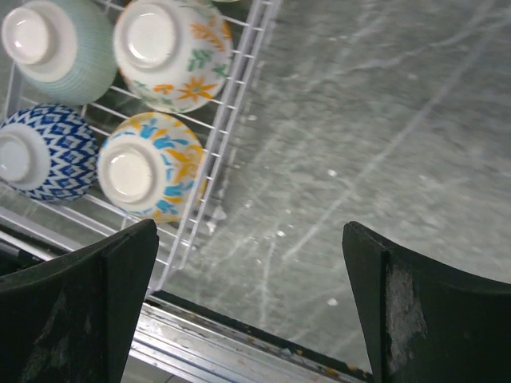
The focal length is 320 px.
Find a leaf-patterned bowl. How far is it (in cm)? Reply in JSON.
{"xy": [172, 44], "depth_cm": 26.7}
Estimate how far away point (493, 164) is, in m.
0.331
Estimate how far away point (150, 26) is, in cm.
26.8
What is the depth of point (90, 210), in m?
0.420
